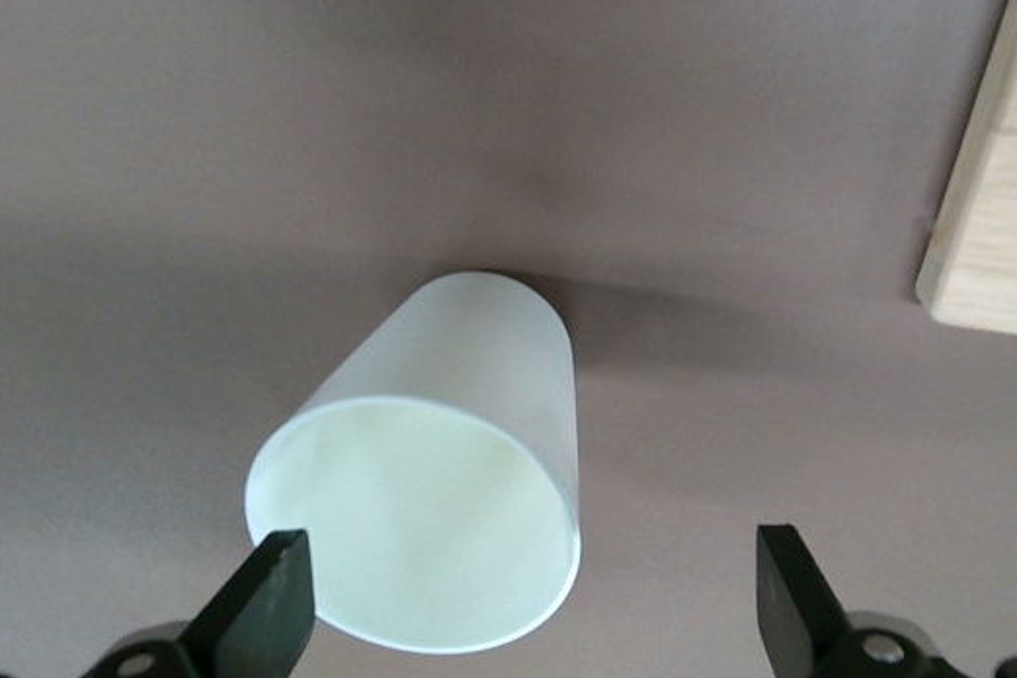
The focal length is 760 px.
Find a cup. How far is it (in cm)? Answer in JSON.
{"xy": [483, 411], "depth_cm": 15.4}
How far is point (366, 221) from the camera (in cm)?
22.2
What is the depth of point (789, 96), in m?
0.198
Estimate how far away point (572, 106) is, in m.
0.204
